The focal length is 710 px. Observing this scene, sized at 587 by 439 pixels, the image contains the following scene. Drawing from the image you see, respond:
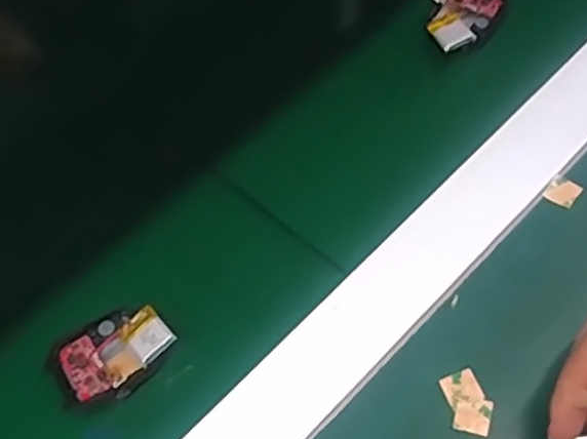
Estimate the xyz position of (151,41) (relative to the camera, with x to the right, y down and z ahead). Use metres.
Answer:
(-0.195, -0.247, 1.076)

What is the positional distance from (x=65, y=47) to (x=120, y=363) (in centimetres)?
84.3

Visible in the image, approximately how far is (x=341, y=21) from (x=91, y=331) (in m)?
0.775

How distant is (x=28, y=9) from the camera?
3.411 ft

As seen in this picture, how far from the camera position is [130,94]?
3.630 feet

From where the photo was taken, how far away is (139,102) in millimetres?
1112

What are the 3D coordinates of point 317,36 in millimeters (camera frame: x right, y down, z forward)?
(39, -255, 1040)

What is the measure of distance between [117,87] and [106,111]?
0.130 feet

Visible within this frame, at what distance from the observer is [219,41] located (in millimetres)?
1072

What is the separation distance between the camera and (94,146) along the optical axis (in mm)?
1125

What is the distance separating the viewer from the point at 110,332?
331 mm

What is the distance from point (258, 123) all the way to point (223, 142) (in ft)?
0.208

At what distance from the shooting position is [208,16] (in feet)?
3.453

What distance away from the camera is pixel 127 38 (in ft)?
3.518

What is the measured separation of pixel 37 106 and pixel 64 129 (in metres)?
0.046

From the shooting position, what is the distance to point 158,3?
1049 millimetres

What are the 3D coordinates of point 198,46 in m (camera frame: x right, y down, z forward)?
(-0.130, -0.243, 1.077)
